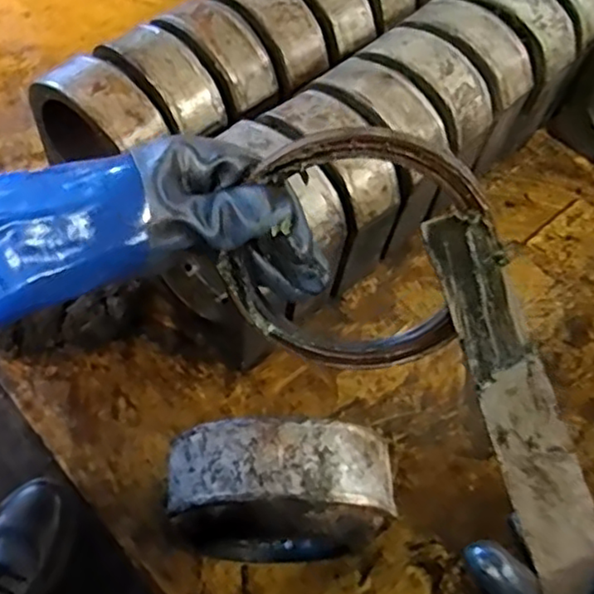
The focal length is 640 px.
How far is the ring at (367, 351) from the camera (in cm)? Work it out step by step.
Edge pixels: (218, 269), (493, 228)
Actual size ≈ 16.6 cm
Size in pixels = √((493 - 218)² + (269 - 228)²) = 278 px
Depth = focal length × actual size / size in pixels = 640 × 16.6 / 278 = 38.2 cm
